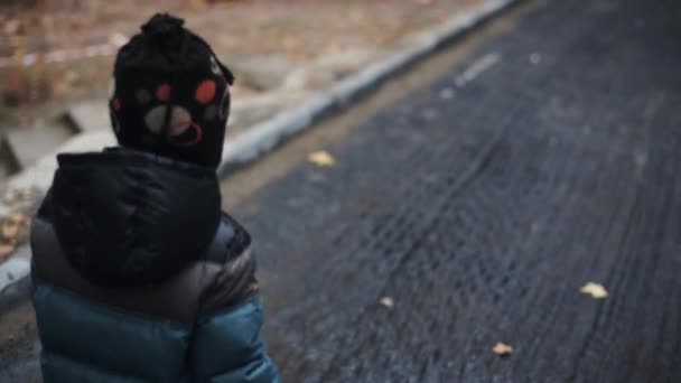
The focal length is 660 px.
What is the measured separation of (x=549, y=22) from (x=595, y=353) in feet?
21.1

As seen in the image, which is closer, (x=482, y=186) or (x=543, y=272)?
(x=543, y=272)

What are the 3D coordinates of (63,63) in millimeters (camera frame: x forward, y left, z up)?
(6133, 2564, 1186)

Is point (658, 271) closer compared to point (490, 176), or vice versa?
point (658, 271)

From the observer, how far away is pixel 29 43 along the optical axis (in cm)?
669

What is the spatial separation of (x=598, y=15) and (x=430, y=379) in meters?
7.78

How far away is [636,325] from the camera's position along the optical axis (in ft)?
10.4

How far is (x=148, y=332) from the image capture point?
5.68 ft

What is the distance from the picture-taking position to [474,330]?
3086 mm

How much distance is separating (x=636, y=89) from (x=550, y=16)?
9.57ft

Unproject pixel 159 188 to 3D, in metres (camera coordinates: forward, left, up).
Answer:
(1.57, 0.43, 0.01)

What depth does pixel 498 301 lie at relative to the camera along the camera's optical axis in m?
3.30

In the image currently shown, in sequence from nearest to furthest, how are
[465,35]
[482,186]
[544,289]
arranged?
[544,289], [482,186], [465,35]

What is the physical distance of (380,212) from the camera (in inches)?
158

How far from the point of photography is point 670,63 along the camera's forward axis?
23.2 ft

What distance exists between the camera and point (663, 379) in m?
2.84

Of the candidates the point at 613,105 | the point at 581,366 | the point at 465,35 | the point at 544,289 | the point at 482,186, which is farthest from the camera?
the point at 465,35

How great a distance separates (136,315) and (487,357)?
5.68ft

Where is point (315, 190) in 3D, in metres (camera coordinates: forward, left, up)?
(4.23, 0.16, 0.00)

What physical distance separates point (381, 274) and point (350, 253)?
25 cm

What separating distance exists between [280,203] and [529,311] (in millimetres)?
1621

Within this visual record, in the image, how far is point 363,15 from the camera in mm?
7949

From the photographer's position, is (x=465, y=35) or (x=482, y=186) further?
(x=465, y=35)
